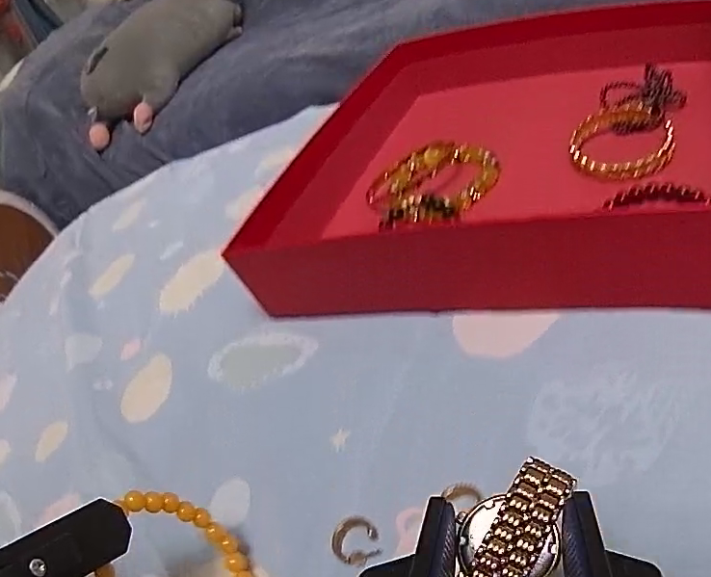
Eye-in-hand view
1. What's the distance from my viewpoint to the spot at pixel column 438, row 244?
Around 23.4 cm.
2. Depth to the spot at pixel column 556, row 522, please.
Around 11.6 cm.
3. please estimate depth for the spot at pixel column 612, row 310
Around 22.1 cm.
